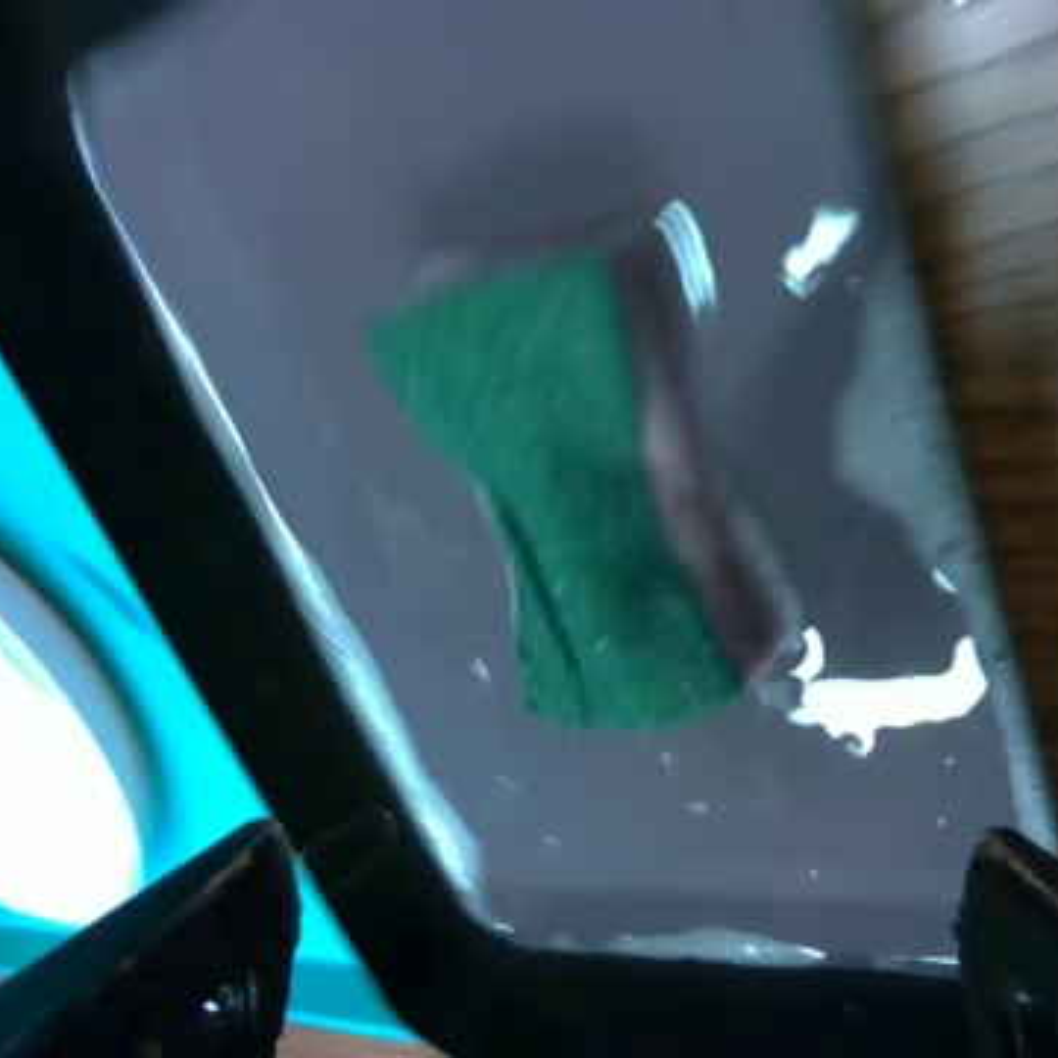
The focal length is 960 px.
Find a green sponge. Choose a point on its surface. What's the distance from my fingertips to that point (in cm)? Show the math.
Where the fingertips would meet: at (621, 875), depth ~ 9.5 cm
Green sponge: at (504, 354), depth ~ 17.7 cm
Forward = object depth - fingertip depth = 17.7 - 9.5 = 8.2 cm
Right of the fingertips ~ -2.2 cm
Down from the fingertips ~ -6.6 cm
Straight-line distance = sqrt(forward**2 + right**2 + down**2) = sqrt(8.2**2 + (-2.2)**2 + (-6.6)**2) = 10.8 cm
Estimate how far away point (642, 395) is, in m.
0.18
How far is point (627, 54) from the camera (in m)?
0.16
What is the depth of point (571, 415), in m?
0.18
